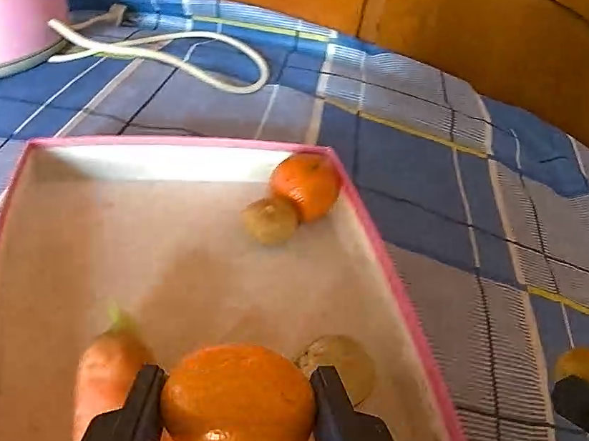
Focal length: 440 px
- Of the small brown fruit at (x=271, y=221) and the carrot, is the small brown fruit at (x=271, y=221) the one that isn't nearer the camera?
- yes
- If a scanner read the photo column by column starting from the left, which would it reach first: the carrot or the small brown fruit at (x=271, y=221)?
- the carrot
- Trimming the image upward from its lower edge, which of the carrot or the small brown fruit at (x=271, y=221) is the first to be trimmed off?
- the carrot
- If the small brown fruit at (x=271, y=221) is handed over to where the carrot sits, which way does it travel in the image, right or left?
- left
- To focus on the carrot instead of the small brown fruit at (x=271, y=221), should a photographer set the lens farther or nearer?
- nearer
